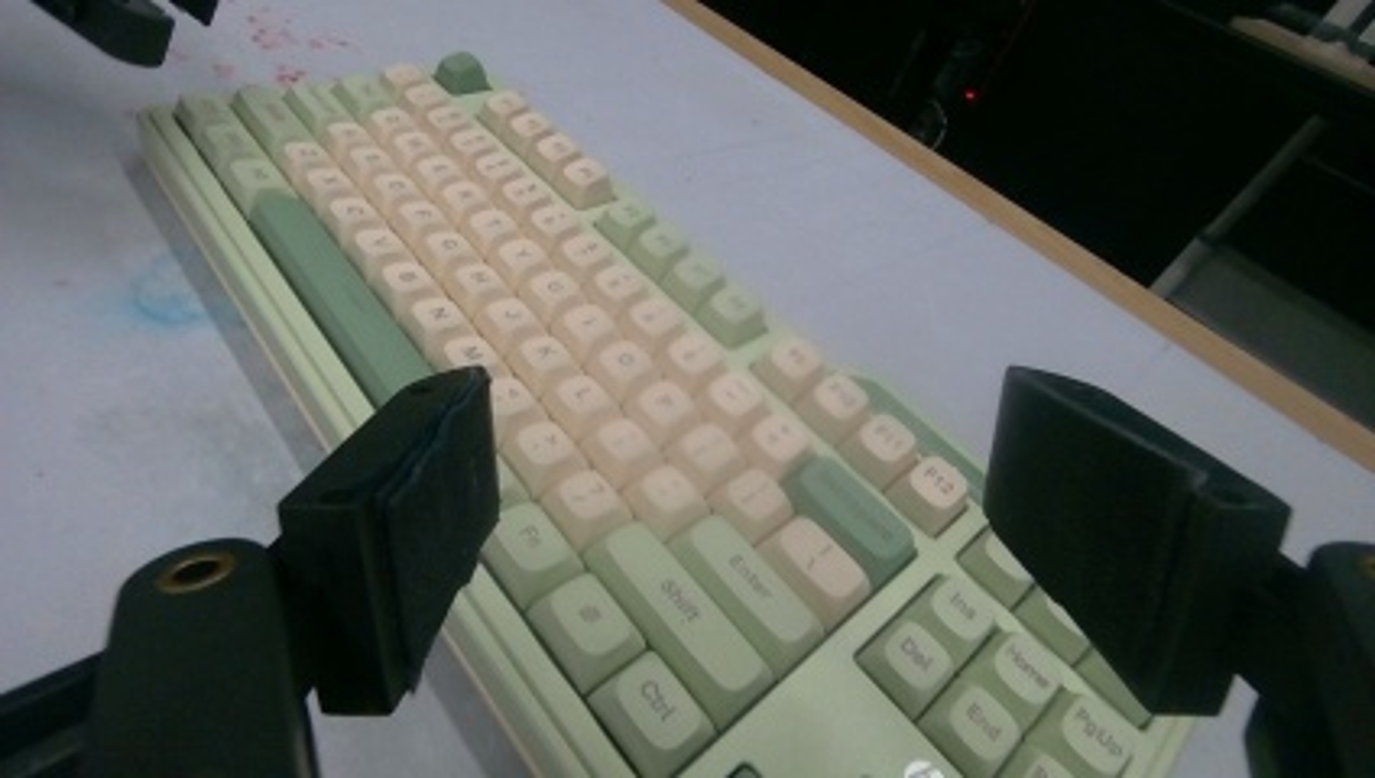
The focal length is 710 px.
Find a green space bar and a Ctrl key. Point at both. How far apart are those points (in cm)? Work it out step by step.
Green space bar: at (381, 354), depth ≈ 19.3 cm
Ctrl key: at (646, 708), depth ≈ 14.4 cm
Difference in the image plane ≈ 10.6 cm
Depth difference = 19.3 - 14.4 = 4.9 cm
Straight-line distance = √(difference in the image plane² + depth difference²) = √(10.6² + 4.9²) = 11.7 cm
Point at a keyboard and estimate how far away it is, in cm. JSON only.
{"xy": [750, 607], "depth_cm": 16.5}
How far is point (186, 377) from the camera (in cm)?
20.5
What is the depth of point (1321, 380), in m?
1.337
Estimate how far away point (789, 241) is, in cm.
35.1
